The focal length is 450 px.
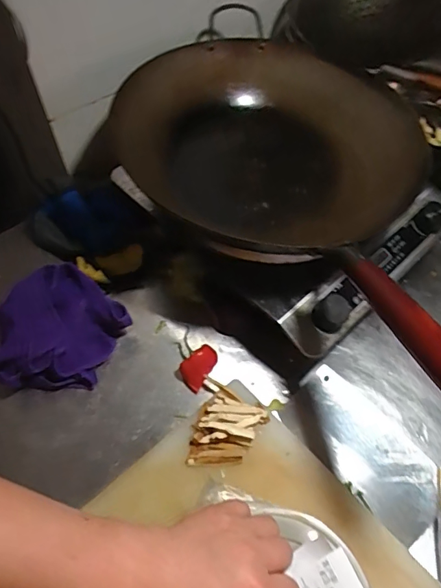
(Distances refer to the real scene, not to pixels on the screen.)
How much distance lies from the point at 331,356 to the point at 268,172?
0.886 ft

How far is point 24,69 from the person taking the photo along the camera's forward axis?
587 mm

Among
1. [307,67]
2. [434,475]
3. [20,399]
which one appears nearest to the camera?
[434,475]

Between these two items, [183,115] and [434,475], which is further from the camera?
[183,115]

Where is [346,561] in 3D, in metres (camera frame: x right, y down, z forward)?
(0.104, 0.220, 0.375)

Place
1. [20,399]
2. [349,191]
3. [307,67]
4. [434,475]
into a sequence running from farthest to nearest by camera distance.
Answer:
[307,67]
[349,191]
[20,399]
[434,475]

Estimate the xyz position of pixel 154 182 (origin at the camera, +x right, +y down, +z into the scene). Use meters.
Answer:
(-0.098, -0.167, 0.676)

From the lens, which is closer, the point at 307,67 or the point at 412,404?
the point at 412,404

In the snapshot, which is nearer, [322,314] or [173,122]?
[322,314]

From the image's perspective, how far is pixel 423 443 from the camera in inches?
20.99

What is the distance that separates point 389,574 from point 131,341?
0.386 meters

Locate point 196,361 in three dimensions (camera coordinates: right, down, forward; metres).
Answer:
(-0.029, 0.082, 0.554)

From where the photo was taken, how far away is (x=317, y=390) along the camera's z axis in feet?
1.799

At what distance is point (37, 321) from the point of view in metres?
0.542

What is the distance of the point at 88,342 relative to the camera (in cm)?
55.7

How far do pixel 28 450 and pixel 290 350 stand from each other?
13.20 inches

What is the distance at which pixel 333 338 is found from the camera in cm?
53.5

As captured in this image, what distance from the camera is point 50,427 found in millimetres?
540

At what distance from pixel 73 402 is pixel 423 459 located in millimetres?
407

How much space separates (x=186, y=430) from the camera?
51.1 centimetres

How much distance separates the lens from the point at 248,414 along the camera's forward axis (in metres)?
0.510

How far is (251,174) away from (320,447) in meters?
0.379

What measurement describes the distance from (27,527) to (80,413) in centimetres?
24.0
